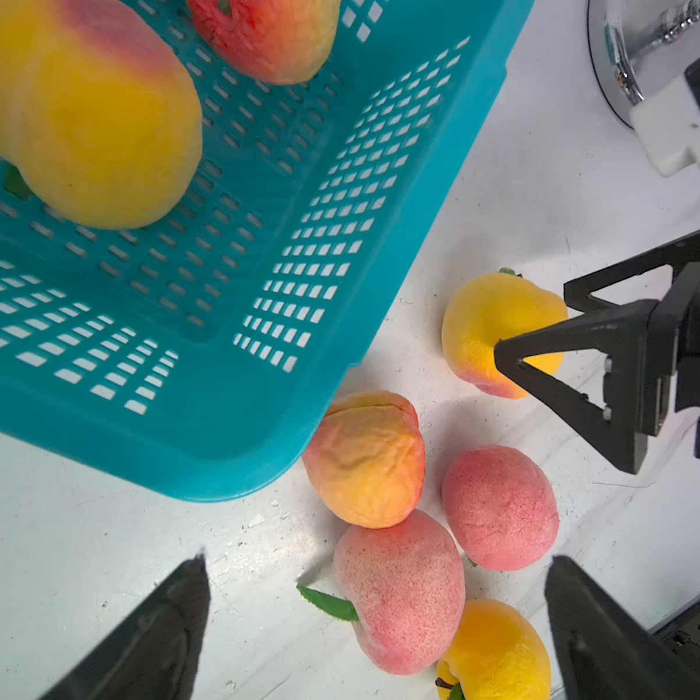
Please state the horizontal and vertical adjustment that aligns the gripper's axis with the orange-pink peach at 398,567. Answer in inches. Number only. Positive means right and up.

(0.6, -4.0)

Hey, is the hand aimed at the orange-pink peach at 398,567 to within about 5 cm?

No.

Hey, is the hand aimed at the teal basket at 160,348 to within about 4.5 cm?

No.

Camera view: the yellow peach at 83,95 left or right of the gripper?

left

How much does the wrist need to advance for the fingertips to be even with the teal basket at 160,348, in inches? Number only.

4.3

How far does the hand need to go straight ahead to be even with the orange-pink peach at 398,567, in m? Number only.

0.075

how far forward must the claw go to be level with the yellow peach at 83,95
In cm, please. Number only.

9.2

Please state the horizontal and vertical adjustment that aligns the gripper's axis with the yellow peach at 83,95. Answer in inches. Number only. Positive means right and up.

(-3.8, 3.9)

